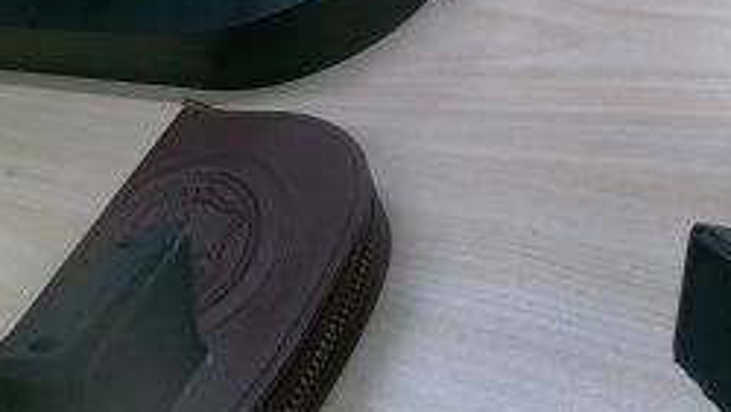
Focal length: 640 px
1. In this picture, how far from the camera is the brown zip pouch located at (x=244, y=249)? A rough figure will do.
6 inches
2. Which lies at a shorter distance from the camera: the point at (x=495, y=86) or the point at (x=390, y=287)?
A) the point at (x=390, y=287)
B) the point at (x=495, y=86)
A
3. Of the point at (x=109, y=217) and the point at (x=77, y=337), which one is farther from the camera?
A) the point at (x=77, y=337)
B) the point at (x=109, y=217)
B
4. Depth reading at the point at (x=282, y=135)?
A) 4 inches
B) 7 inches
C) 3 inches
B
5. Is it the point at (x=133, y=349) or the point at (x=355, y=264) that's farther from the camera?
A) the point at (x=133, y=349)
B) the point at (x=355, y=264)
B
